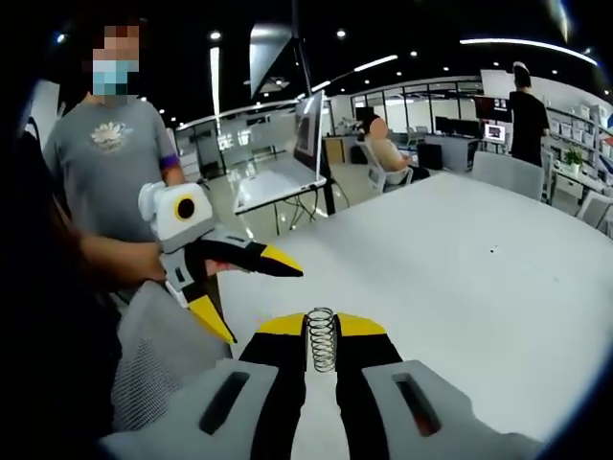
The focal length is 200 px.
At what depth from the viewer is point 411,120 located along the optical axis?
482.9 cm

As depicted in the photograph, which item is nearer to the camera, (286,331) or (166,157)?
(286,331)

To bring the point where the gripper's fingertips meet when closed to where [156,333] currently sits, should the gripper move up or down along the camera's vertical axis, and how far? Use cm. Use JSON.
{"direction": "down", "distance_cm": 8.5}

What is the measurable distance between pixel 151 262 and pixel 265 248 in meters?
0.19

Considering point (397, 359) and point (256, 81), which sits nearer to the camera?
point (397, 359)

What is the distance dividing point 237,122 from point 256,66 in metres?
5.31

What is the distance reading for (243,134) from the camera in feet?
16.69

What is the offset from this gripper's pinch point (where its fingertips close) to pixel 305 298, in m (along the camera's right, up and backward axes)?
(-0.022, -0.082, -0.258)

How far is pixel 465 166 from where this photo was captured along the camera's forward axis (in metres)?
3.52

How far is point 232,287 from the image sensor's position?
17.38 inches

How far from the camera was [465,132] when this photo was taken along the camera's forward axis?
144.92 inches

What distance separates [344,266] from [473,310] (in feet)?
0.98

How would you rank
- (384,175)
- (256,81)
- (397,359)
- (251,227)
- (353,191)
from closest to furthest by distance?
(397,359), (256,81), (384,175), (251,227), (353,191)

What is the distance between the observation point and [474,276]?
0.32 meters

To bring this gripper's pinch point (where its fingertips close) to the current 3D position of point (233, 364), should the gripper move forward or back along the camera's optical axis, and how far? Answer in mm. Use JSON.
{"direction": "back", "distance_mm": 69}

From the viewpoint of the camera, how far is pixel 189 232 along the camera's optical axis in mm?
200

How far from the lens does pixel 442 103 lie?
4.06m

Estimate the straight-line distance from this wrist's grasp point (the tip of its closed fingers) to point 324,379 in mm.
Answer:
185

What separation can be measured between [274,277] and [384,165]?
1.80m

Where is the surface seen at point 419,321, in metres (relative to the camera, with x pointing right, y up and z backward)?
(0.175, -0.160, -0.280)

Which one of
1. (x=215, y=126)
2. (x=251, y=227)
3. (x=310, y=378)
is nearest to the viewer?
(x=310, y=378)

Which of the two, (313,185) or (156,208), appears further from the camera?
(313,185)

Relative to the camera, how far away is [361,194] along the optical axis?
9.573 ft

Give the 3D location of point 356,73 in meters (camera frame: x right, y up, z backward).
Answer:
(1.242, 4.466, -4.639)

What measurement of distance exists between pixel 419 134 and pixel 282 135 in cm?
374.7

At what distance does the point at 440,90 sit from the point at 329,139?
11.886 ft

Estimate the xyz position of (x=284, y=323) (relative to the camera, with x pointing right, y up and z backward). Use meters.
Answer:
(-0.015, -0.050, -0.095)
